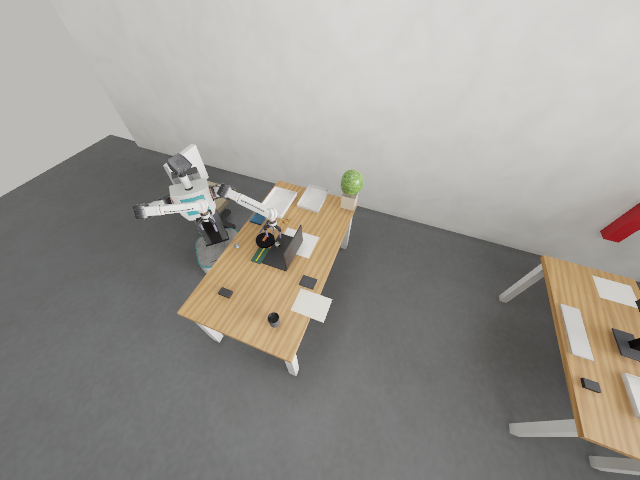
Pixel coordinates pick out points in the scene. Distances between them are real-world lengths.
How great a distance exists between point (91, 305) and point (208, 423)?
1.841 metres

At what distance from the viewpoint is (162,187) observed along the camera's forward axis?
12.735 ft

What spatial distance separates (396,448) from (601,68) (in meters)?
3.290

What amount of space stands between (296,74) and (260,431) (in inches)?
133.61

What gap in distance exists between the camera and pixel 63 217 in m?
3.453

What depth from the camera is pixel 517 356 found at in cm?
244.1

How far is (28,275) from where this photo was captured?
2.885 meters

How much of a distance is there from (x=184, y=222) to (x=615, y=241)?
199.01 inches

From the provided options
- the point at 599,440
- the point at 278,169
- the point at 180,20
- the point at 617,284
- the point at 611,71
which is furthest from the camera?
the point at 278,169

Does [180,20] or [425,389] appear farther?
[180,20]

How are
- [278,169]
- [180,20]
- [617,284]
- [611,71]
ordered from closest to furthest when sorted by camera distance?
[611,71], [617,284], [180,20], [278,169]

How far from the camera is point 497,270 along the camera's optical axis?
305.5 cm

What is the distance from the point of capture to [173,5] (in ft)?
8.466

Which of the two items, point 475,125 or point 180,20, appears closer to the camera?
point 475,125

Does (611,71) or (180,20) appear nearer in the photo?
(611,71)

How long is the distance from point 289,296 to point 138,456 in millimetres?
1696

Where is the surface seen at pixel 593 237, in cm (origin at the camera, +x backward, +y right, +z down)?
(-279.2, 306.8, -2.8)

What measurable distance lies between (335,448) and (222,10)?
13.446 feet

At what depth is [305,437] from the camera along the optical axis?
2.023m

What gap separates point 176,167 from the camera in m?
1.887

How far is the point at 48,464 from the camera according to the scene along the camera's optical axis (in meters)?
1.893

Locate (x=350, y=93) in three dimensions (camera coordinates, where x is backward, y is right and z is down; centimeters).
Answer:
(-259.4, 31.8, -152.7)

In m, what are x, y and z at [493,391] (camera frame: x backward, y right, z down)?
(-2.251, 1.569, 1.370)
